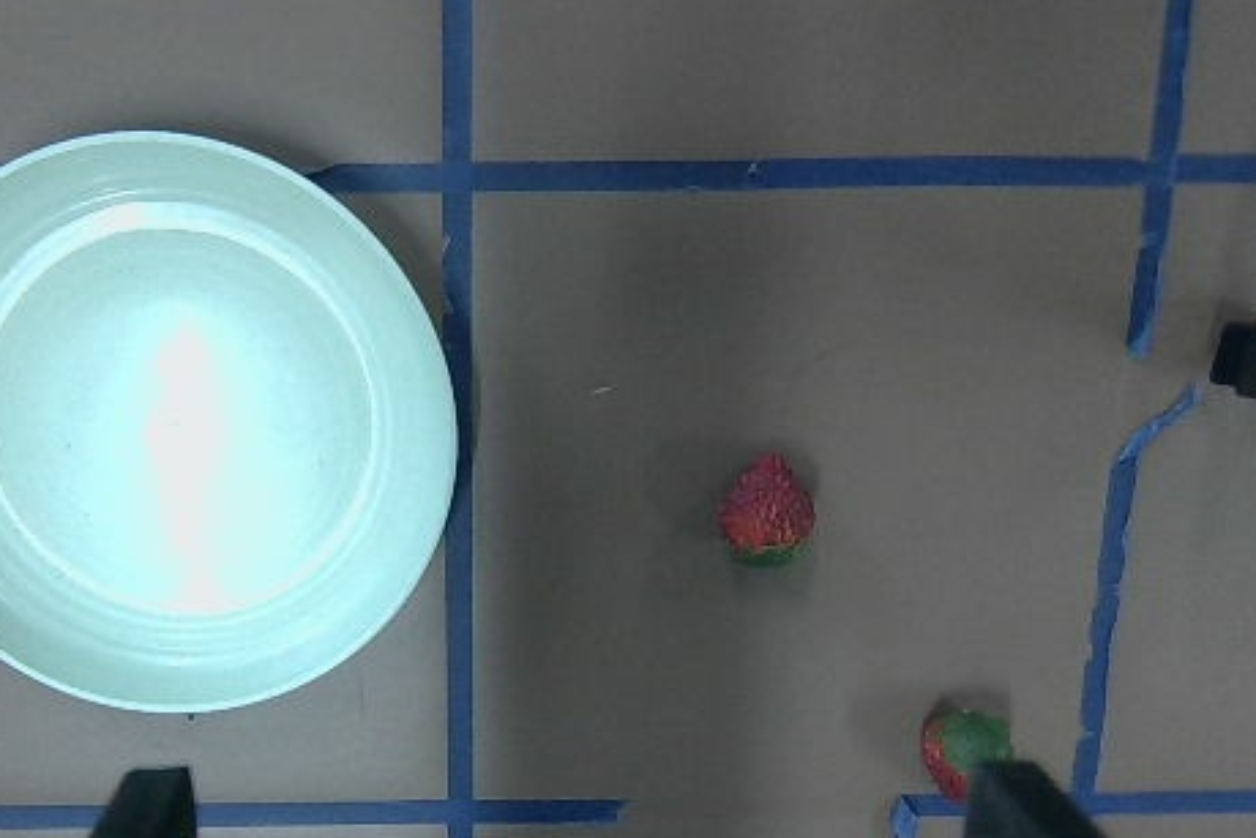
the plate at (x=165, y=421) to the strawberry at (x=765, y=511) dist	21 centimetres.
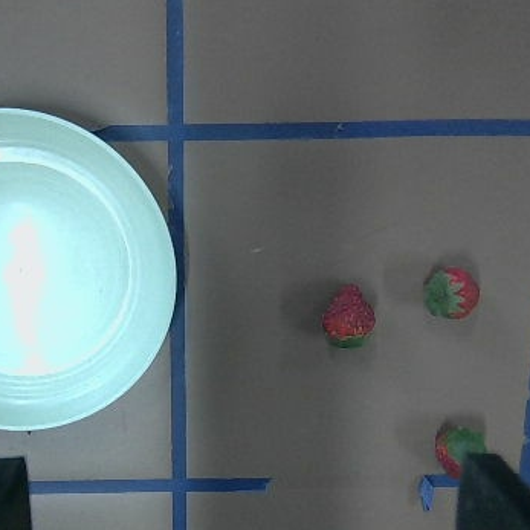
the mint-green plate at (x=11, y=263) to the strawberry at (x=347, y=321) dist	21 centimetres.
